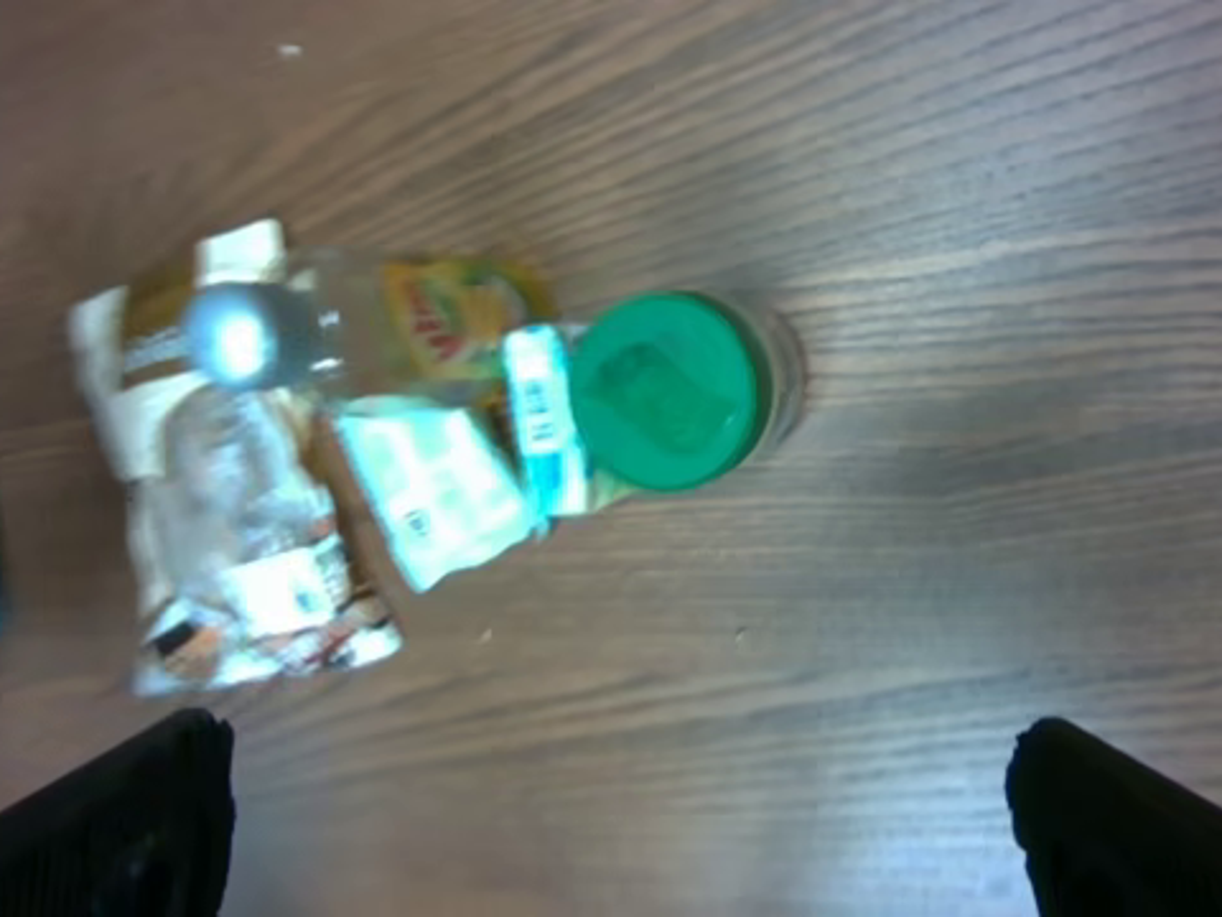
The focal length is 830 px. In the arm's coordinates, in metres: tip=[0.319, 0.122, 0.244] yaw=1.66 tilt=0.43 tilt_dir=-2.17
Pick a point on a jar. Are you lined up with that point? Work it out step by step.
Jar: at (686, 365)
Where the gripper would land: (861, 446)
Error right in the picture ~ -0.048 m
Error up in the picture ~ 0.035 m
Picture right, in the arm's axes = (cos(yaw), sin(yaw)) = (cos(1.66), sin(1.66)) = (-0.089, 0.996)
Picture up, in the arm's axes = (-sin(yaw), cos(yaw)) = (-0.996, -0.089)
Move = error right * picture right + error up * picture up = -0.048 * (-0.089, 0.996) + 0.035 * (-0.996, -0.089) = (-0.031, -0.051) m
New position = tip + move = (0.319, 0.122) + (-0.031, -0.051) = (0.288, 0.071) m
Distance to move = sqrt((-0.031)**2 + (-0.051)**2) = 0.060 m
Lined up (within 0.02 m)? 0.060 >= 0.02, so no
